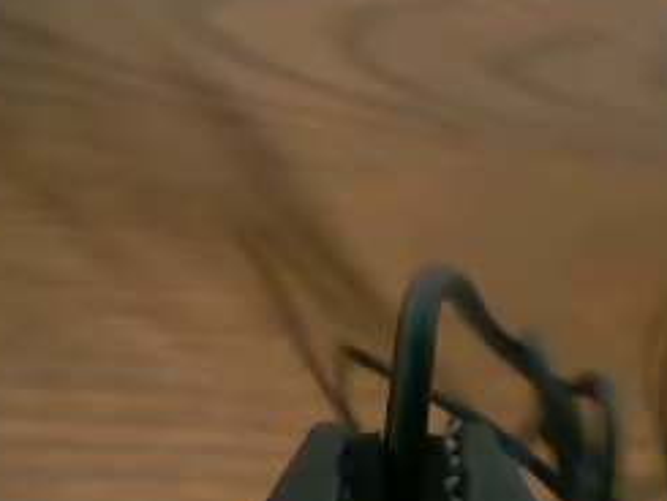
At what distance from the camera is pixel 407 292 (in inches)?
16.94

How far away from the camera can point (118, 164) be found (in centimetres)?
38.5

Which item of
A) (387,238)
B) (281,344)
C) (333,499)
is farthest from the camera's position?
(387,238)

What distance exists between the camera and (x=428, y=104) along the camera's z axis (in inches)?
18.68

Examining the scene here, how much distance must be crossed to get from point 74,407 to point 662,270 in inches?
13.59

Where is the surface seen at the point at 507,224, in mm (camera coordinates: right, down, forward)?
(95, -14, 477)

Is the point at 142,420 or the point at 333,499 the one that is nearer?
the point at 333,499

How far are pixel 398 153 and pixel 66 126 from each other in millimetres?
165

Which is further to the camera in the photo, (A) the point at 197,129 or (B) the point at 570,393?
(B) the point at 570,393

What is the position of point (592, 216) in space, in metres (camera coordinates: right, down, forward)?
(0.151, -0.020, 0.509)

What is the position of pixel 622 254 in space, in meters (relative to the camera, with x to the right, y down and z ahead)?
(0.169, 0.002, 0.511)

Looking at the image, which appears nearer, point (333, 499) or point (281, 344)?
point (333, 499)

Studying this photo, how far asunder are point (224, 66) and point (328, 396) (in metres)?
0.16

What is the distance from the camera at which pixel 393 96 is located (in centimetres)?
46.5

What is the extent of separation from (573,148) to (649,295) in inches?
3.83

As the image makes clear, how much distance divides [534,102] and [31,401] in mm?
320

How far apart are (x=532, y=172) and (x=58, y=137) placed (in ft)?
0.84

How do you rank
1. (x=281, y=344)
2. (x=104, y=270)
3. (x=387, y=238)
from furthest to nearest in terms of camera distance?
1. (x=387, y=238)
2. (x=281, y=344)
3. (x=104, y=270)

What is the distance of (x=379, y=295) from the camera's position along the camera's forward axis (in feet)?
1.40

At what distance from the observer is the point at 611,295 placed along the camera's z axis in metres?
0.50

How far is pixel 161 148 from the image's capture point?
0.40 metres

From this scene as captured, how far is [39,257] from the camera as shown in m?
0.36

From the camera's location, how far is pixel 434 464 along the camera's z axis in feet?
0.30
